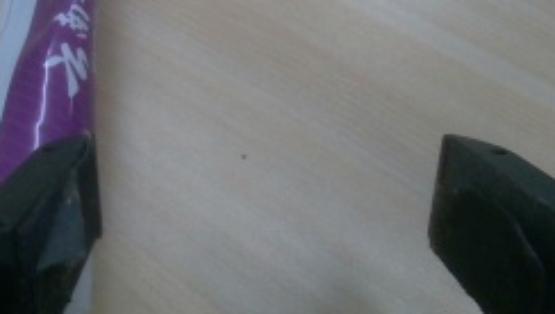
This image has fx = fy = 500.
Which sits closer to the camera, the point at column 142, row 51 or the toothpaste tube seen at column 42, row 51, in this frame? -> toothpaste tube seen at column 42, row 51
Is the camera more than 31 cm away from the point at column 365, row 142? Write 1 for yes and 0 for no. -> 0
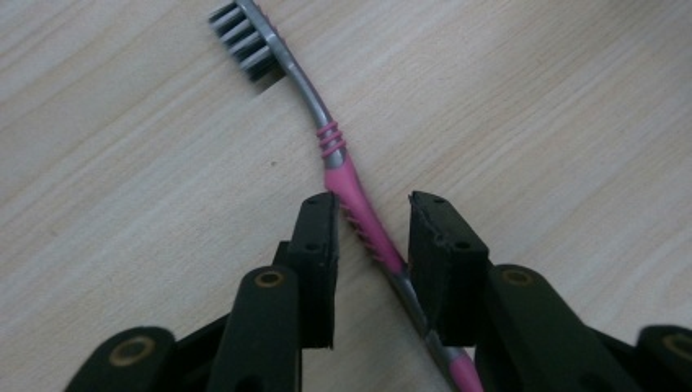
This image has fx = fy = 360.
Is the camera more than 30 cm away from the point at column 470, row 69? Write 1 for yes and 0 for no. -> 0
